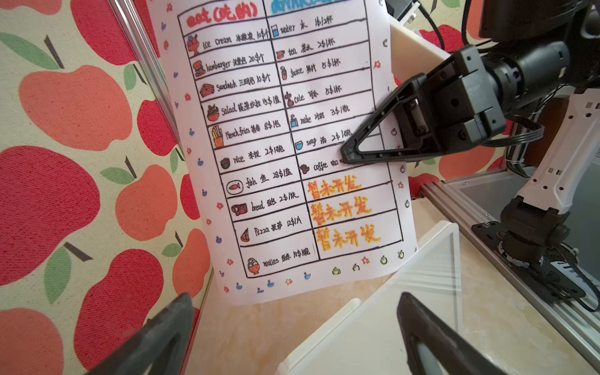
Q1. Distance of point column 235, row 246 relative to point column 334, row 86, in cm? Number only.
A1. 15.5

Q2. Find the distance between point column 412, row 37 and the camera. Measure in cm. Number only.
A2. 16.9

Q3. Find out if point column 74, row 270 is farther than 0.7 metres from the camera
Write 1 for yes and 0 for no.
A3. 0

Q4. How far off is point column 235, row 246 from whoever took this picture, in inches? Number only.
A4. 7.3

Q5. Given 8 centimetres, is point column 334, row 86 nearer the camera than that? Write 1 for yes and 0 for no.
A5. 0

